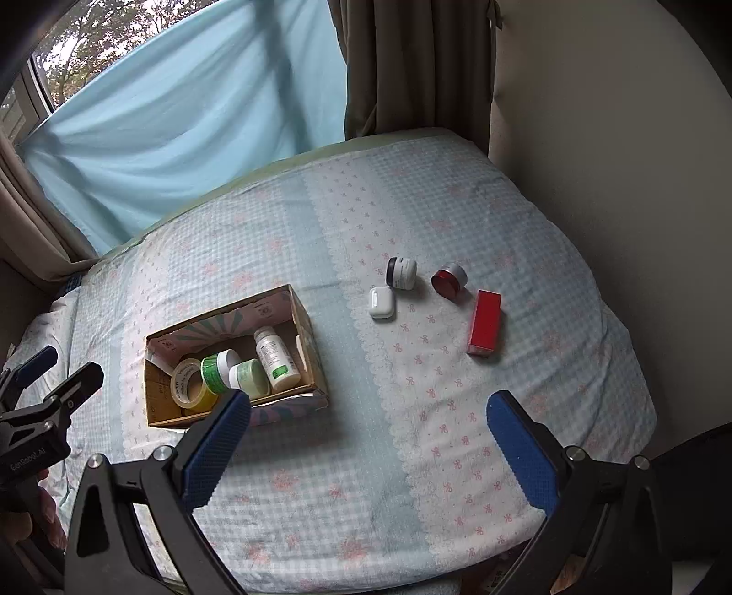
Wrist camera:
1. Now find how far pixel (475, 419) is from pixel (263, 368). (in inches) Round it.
14 in
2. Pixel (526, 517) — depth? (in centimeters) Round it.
29 cm
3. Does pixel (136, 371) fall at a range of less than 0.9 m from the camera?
yes
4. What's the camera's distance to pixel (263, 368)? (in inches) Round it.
17 in
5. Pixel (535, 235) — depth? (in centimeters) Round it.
52 cm
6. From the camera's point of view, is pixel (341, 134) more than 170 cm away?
no
